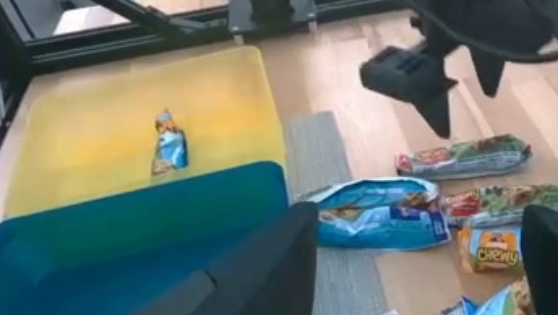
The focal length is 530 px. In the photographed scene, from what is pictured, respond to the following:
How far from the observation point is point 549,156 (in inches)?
19.47

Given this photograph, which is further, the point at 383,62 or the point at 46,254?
the point at 46,254

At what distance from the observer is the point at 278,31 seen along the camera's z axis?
75.3cm

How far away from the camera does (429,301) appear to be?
41.7 cm

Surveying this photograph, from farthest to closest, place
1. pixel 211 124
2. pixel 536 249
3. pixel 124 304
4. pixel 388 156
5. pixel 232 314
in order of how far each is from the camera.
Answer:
pixel 211 124 > pixel 388 156 > pixel 124 304 > pixel 536 249 > pixel 232 314

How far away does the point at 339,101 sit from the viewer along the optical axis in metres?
0.623

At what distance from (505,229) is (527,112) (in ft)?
0.564

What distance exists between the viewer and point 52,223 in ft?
1.612

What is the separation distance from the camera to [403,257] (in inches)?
17.74

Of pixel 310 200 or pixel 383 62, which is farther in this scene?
pixel 310 200

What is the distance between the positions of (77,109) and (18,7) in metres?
0.269

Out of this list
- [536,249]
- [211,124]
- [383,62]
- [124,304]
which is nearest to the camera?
[536,249]

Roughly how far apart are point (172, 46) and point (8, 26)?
204 mm

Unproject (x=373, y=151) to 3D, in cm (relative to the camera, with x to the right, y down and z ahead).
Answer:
(10.2, -0.6, 55.1)

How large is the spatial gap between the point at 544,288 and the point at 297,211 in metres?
0.048

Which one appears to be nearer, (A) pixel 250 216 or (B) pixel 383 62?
(B) pixel 383 62

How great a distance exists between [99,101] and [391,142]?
344 mm

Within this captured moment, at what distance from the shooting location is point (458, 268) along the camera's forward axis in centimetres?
43.1

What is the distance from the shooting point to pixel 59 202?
1.924 feet

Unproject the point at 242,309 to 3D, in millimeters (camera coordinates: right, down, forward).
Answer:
(-4, 19, 66)

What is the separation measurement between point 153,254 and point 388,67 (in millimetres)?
284

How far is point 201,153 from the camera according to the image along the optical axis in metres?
0.599

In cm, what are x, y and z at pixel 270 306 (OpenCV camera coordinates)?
(-0.1, 2.1, 7.6)
